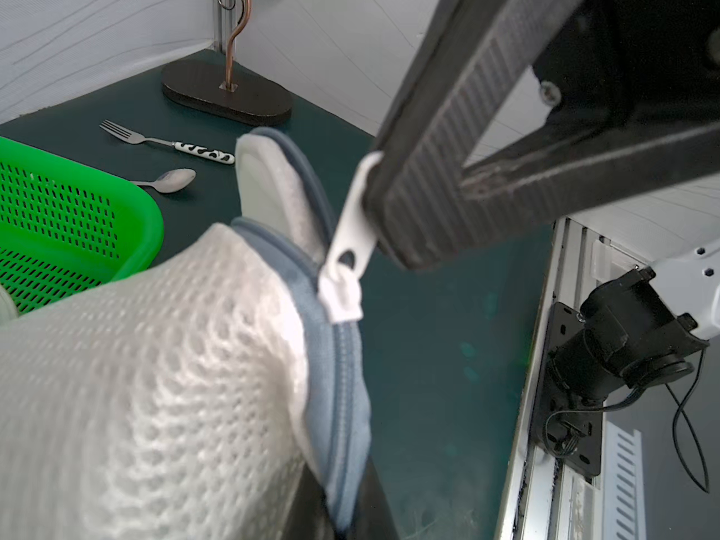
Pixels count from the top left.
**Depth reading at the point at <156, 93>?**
Approximately 584 millimetres.

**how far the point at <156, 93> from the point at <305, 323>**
Approximately 666 millimetres.

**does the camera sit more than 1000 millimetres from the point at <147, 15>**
Nope.

